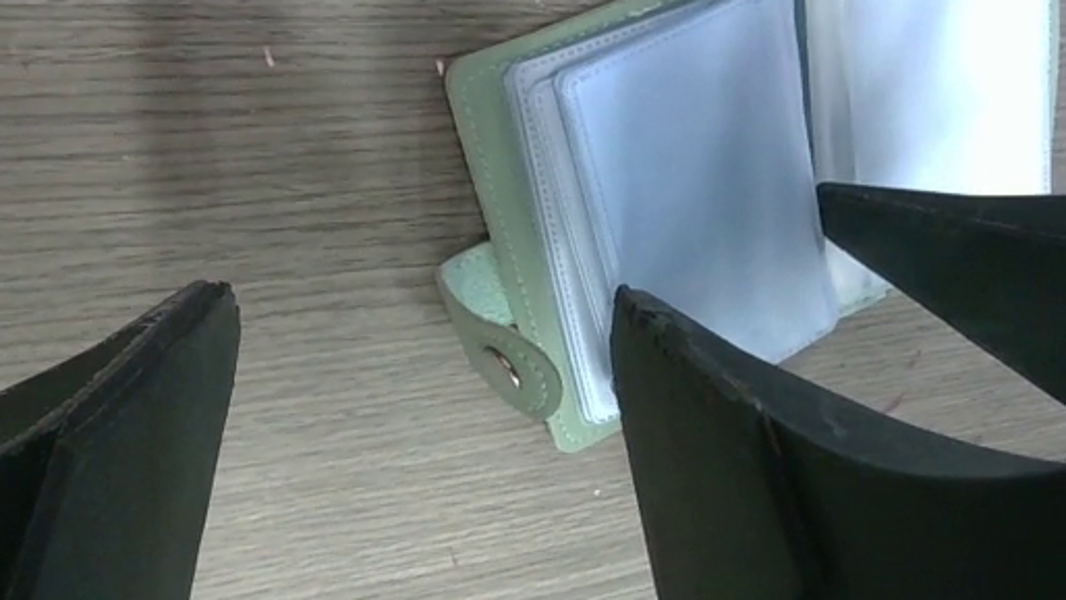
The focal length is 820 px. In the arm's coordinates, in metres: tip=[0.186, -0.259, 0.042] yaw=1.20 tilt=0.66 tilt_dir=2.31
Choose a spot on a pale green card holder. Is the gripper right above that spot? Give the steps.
Pale green card holder: pixel (494, 283)
Spot straight below the gripper: (378, 256)
Error right in the picture: about 0.026 m
Error up in the picture: about -0.009 m
Picture right, in the arm's axes = (cos(yaw), sin(yaw)) = (cos(1.20), sin(1.20)) = (0.362, 0.932)
Picture up, in the arm's axes = (-sin(yaw), cos(yaw)) = (-0.932, 0.362)
Move = error right * picture right + error up * picture up = 0.026 * (0.362, 0.932) + (-0.009) * (-0.932, 0.362) = (0.018, 0.021) m
Goal = tip + move = (0.186, -0.259) + (0.018, 0.021) = (0.204, -0.238) m
Length of the move = sqrt(0.018^2 + 0.021^2) = 0.028 m
Lined up (within 0.02 m)? 0.028 >= 0.02, so no
